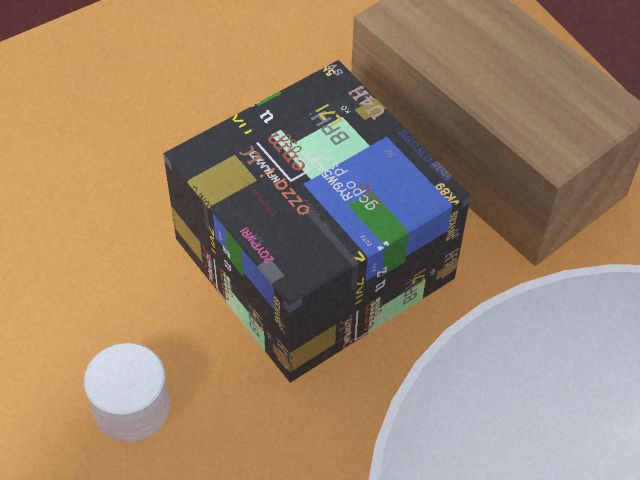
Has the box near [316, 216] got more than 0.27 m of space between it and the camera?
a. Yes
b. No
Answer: a. Yes
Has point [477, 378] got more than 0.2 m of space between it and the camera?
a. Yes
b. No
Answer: a. Yes
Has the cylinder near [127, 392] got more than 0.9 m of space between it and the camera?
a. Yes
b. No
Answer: b. No
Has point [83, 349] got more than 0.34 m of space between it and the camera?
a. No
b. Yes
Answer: b. Yes
